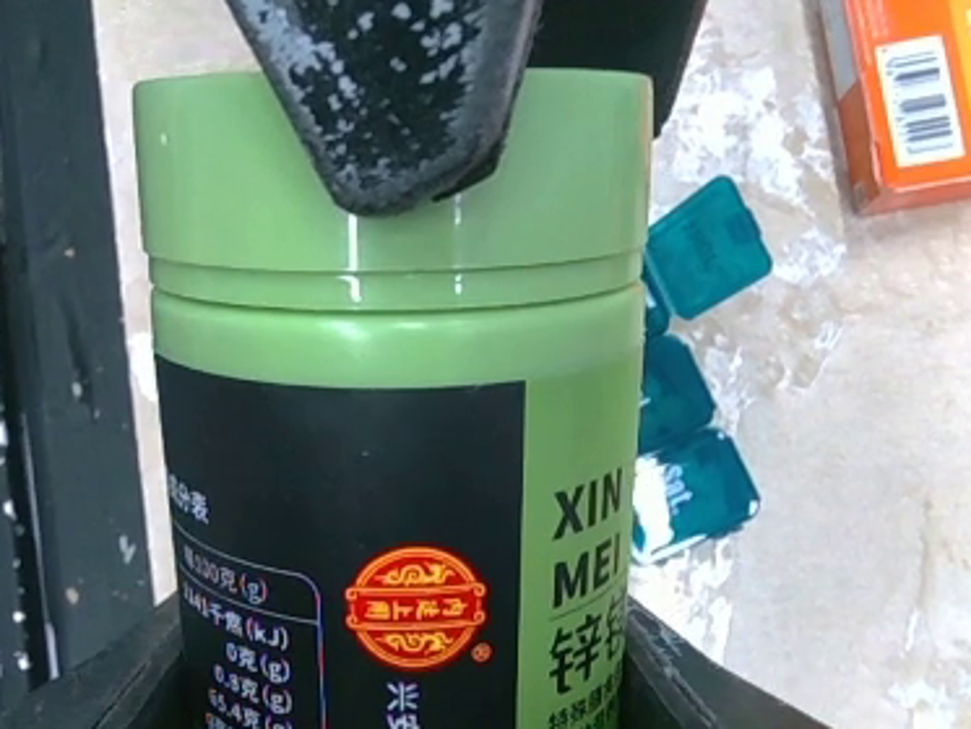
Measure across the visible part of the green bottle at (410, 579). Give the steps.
True size ≈ 4.4 cm
Endpoints: (180, 579), (626, 579)
Apparent size = 626 - 180 = 446 px
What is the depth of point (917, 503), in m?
0.30
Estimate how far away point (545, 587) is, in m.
0.09
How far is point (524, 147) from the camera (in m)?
0.08
